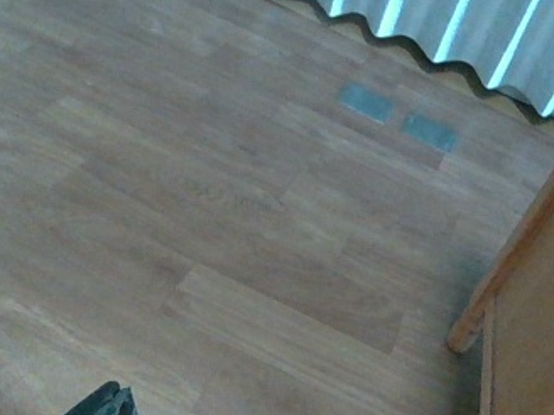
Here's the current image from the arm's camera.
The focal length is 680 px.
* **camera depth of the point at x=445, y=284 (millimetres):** 1092
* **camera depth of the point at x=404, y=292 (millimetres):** 1040
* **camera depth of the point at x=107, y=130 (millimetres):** 1144
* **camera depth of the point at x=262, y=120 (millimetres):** 1324
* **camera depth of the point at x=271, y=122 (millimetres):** 1330
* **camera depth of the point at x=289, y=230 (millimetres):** 1078
